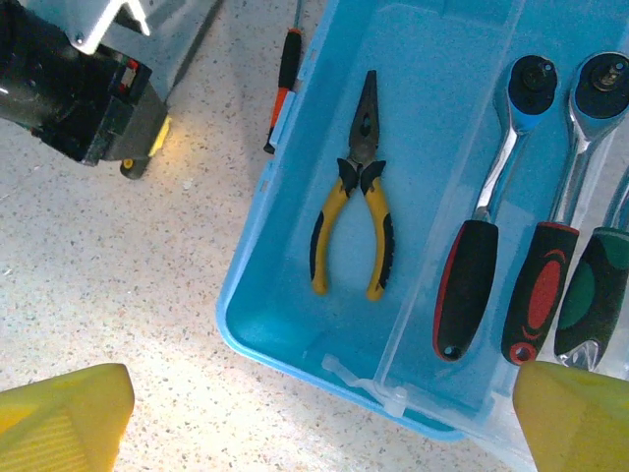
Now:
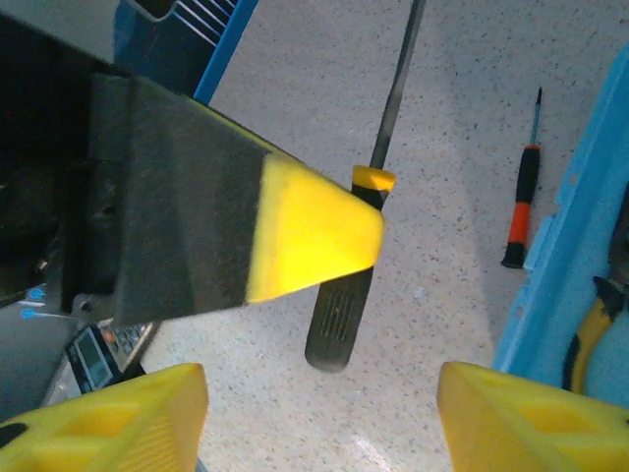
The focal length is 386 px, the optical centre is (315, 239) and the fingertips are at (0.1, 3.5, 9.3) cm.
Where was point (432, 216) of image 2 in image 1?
[201, 102]
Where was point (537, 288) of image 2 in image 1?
[279, 163]
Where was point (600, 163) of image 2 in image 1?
[344, 42]
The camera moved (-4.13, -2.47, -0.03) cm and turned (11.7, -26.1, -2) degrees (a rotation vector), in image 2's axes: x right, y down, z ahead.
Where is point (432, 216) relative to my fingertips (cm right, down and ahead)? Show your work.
Same point in image 1: (201, 102)
Lens distortion: small
Corrected for the turn = (201, 102) rotated by (-11.7, 26.1, 2) degrees = (385, 189)
Disparity in x = 385 - 432 = -47 px
Pixels from centre = 385 - 315 = 70 px
Depth = (focal length * move right - pixels from centre * move ahead) / disparity = (386 * (-4.13) - 70 * (-0.03)) / (-47) = (-1594.18 - (-2.1)) / (-47) = -1592.08 / (-47) = 33.9 cm
Right of the camera = (x - centre x) * depth / focal length = (432 - 315) * 33.9 / 386 = 10.3 cm
Down from the camera = (y - centre y) * depth / focal length = (216 - 239) * 33.9 / 386 = -2.0 cm
From the fingertips = (right, down, depth) - fingertips = (10.3, -2.0, 33.9) - (0.1, 3.5, 9.3) = (10.2, -5.5, 24.6) cm
Would closing now pinch that exact spot? no
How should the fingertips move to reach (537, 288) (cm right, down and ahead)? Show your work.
Same point in image 1: (279, 163)
Lens distortion: small
Corrected for the turn = (279, 163) rotated by (-11.7, 26.1, 2) degrees = (462, 244)
Disparity in x = 462 - 537 = -75 px
Pixels from centre = 462 - 315 = 147 px
Depth = (focal length * move right - pixels from centre * move ahead) / disparity = (386 * (-4.13) - 147 * (-0.03)) / (-75) = (-1594.18 - (-4.41)) / (-75) = -1589.77 / (-75) = 21.2 cm
Right of the camera = (x - centre x) * depth / focal length = (537 - 315) * 21.2 / 386 = 12.2 cm
Down from the camera = (y - centre y) * depth / focal length = (288 - 239) * 21.2 / 386 = 2.7 cm
From the fingertips = (right, down, depth) - fingertips = (12.2, 2.7, 21.2) - (0.1, 3.5, 9.3) = (12.1, -0.8, 11.9) cm
Would closing now pinch that exact spot? no
